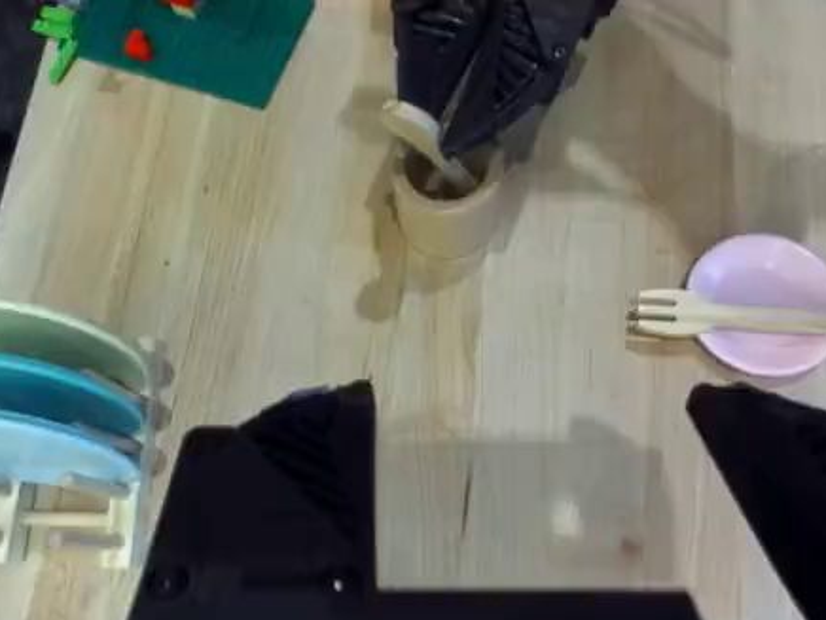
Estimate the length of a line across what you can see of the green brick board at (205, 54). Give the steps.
Physical size ≈ 14.7 cm
Opposite edges: (80, 54), (290, 54)
Size in the image = 290 − 80 = 210 px
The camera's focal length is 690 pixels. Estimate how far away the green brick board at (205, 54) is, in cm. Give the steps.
Depth = focal length × physical size ÷ size in the image = 690 × 14.7 ÷ 210 = 48.3 cm
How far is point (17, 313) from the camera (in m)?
0.30
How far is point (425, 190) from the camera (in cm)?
38.7
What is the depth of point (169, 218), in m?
0.43
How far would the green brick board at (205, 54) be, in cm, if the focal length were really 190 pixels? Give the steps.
Depth = focal length × physical size ÷ size in the image = 190 × 14.7 ÷ 210 = 13.3 cm
